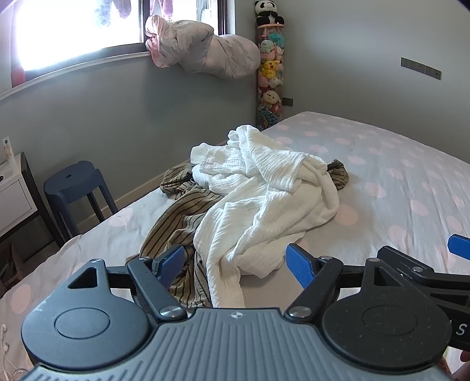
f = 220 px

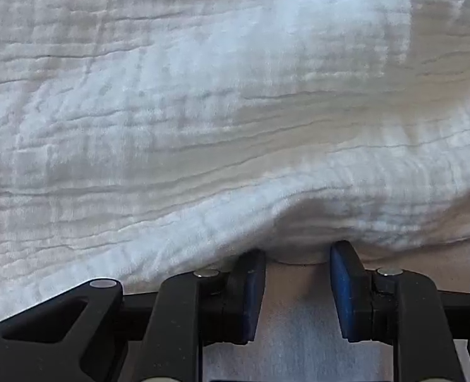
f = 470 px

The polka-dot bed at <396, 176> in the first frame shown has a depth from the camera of 59.4 cm.
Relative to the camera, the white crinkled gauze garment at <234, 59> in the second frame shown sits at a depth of 13.9 cm.
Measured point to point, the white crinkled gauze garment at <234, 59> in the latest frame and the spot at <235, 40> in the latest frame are 1.0 cm apart.
